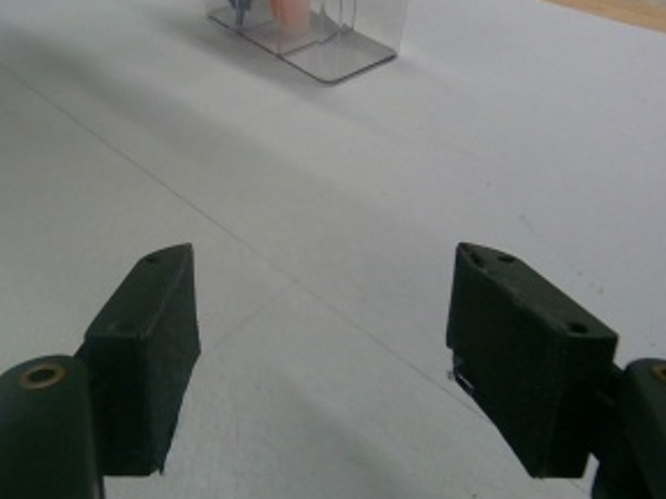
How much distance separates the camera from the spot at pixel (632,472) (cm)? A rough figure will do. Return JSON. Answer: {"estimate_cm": 7}
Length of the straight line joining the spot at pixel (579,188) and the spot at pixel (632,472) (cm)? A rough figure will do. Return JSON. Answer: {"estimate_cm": 18}
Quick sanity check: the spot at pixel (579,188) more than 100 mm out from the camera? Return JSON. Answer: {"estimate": true}
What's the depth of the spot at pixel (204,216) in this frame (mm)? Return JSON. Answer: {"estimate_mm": 203}
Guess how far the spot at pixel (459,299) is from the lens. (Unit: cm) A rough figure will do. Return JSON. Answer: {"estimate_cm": 10}
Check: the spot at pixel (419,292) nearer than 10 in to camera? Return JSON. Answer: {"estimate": true}
